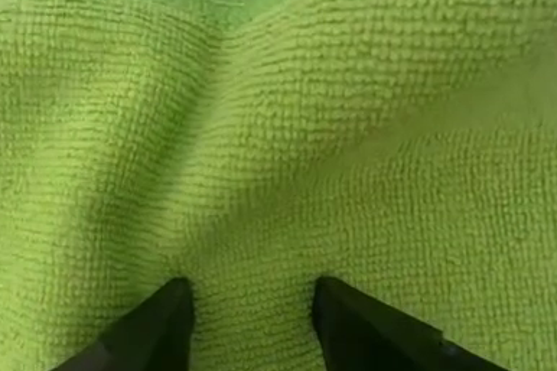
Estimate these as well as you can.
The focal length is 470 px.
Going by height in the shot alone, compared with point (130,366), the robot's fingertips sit higher.
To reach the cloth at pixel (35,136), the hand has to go left.
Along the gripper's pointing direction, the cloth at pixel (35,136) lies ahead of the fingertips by 0.8 inches.
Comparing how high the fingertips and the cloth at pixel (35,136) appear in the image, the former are lower.
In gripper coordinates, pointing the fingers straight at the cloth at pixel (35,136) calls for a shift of 2.1 inches to the left and 1.5 inches up.
